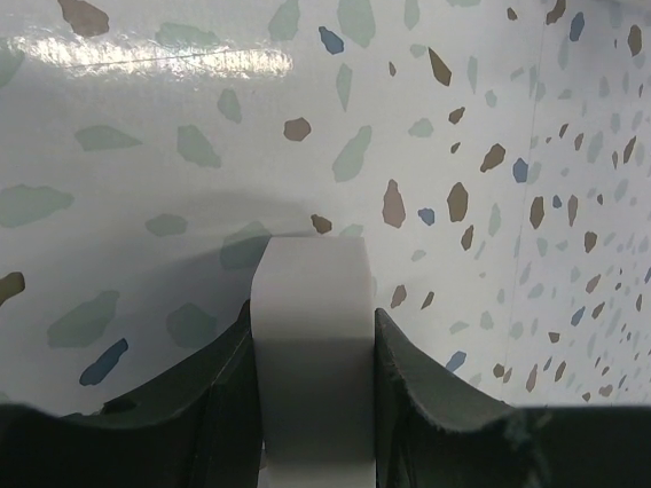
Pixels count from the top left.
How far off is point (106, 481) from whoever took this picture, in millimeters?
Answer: 49 mm
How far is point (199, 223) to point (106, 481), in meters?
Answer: 0.097 m
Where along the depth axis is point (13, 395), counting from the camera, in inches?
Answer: 4.8 in
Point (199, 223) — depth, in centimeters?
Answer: 13.9 cm
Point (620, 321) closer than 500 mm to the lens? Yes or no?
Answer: Yes
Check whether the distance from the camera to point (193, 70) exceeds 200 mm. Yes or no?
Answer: No
